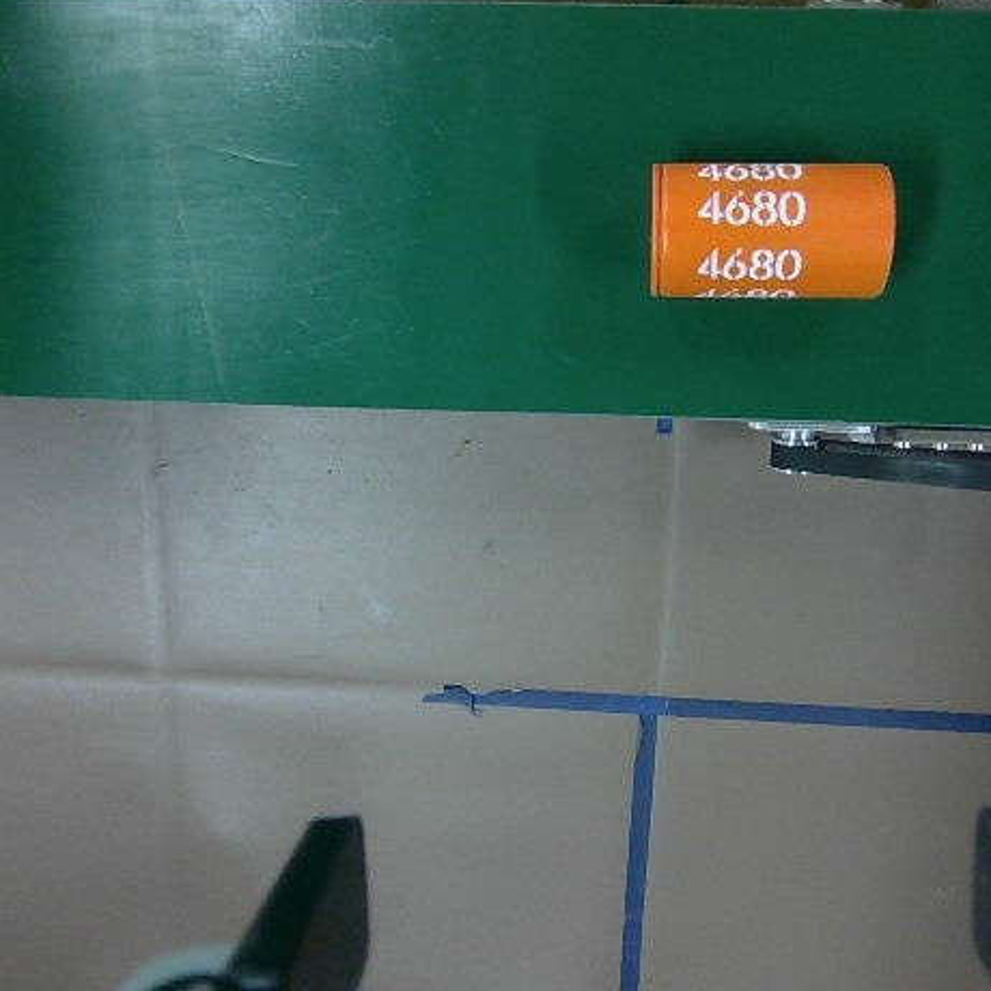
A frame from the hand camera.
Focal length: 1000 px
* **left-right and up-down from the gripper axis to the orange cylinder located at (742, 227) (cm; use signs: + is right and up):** (3.9, 12.5)
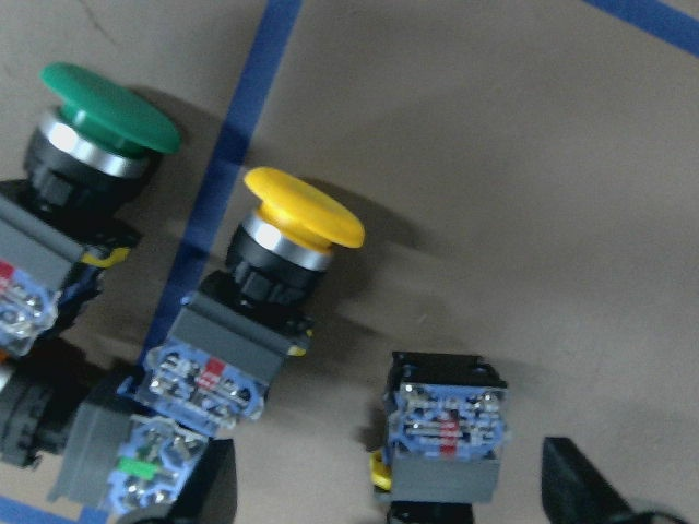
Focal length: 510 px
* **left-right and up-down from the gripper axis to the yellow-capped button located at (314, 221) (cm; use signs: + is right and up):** (-2.3, 7.1)
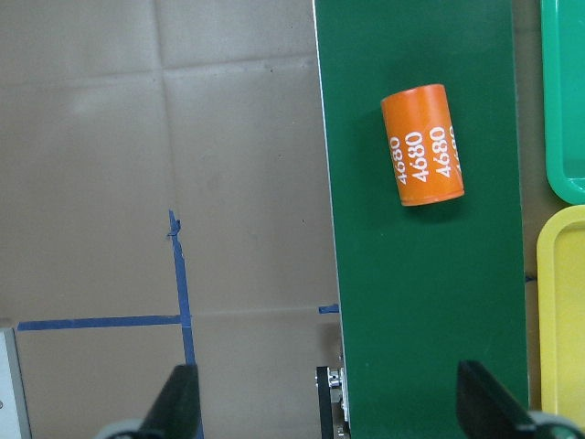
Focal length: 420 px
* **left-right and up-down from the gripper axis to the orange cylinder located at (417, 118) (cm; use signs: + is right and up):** (7.5, 11.7)
